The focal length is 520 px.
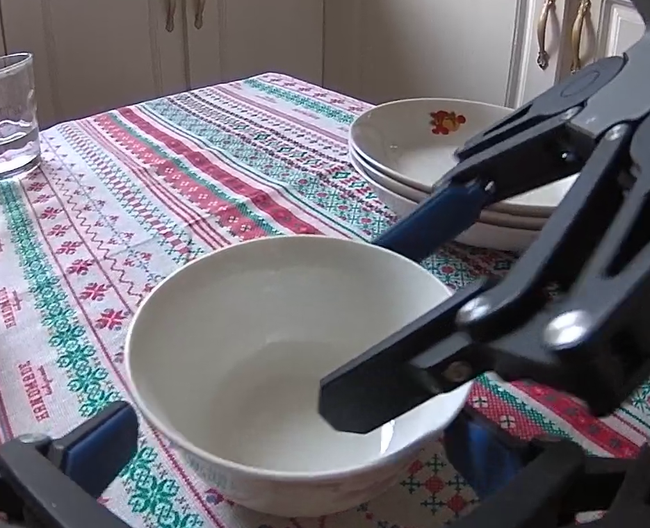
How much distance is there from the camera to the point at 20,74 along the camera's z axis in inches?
13.81

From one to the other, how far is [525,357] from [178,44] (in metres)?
1.097

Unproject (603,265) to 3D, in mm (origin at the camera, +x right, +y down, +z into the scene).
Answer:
(48, 0, 80)

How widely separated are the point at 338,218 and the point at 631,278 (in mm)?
260

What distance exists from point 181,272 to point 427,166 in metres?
0.247

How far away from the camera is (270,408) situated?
18.4 cm

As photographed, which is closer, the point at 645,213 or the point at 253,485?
the point at 645,213

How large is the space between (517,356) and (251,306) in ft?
0.396

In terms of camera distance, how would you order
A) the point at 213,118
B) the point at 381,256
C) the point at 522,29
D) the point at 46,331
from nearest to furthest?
the point at 381,256, the point at 46,331, the point at 213,118, the point at 522,29

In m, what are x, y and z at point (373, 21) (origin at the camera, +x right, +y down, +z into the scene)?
(0.116, -0.550, 1.080)

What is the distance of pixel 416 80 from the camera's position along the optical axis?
1.053 meters

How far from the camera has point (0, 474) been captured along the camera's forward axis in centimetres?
8.0

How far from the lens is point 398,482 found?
0.171 m

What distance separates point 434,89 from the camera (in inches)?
40.44

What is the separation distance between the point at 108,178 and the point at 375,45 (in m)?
0.896

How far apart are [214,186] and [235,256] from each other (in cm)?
18.8

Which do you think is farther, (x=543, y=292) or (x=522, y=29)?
(x=522, y=29)

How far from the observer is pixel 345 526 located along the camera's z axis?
15.6cm

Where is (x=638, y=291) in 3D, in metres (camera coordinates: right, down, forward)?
(0.049, 0.004, 0.069)

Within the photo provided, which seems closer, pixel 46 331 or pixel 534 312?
pixel 534 312

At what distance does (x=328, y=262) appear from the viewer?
0.193 meters

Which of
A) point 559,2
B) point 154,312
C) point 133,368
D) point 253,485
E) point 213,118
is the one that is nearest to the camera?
point 253,485

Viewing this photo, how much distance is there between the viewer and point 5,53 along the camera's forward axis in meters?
0.776
